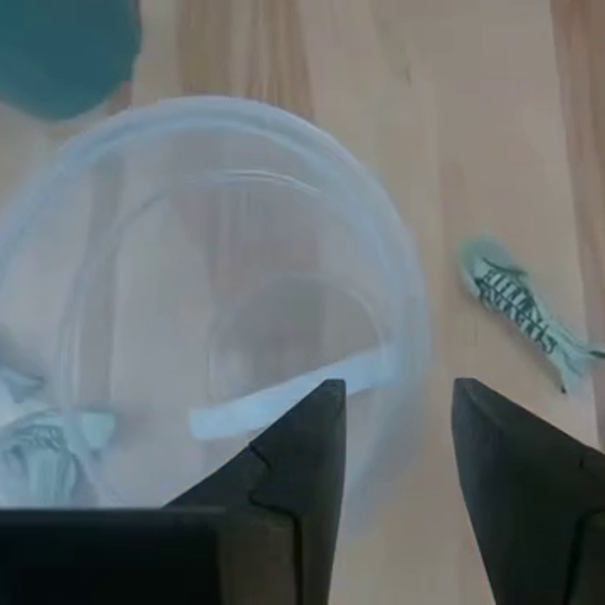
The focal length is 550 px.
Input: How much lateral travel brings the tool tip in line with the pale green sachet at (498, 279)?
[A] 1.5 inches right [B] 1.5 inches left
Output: A
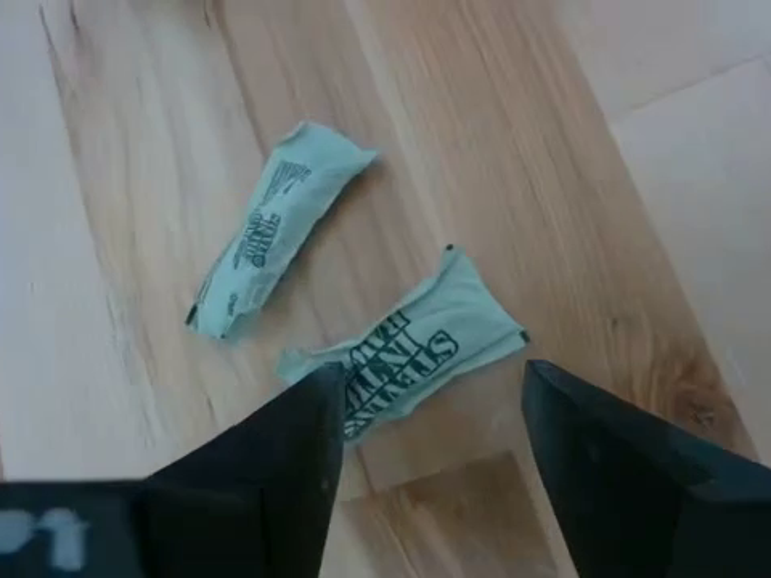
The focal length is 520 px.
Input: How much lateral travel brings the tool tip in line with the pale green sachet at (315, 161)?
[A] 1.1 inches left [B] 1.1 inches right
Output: A
